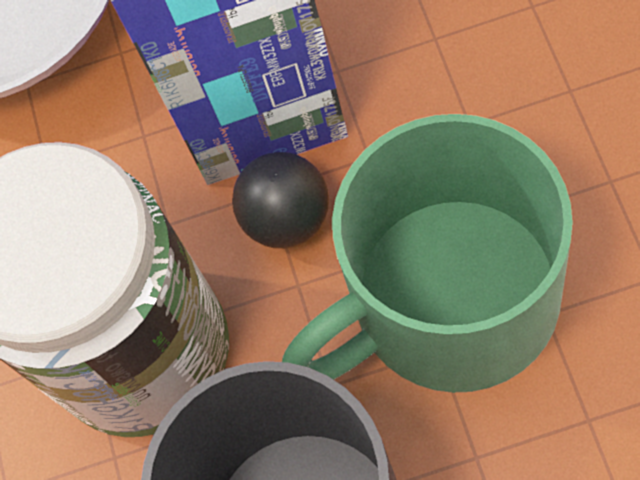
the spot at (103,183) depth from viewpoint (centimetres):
39
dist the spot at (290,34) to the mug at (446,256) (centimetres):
12
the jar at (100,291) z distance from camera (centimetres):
38
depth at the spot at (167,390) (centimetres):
45
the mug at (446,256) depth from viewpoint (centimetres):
50
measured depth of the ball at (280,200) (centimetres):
48
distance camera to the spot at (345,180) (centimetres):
44
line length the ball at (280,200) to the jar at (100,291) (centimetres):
12
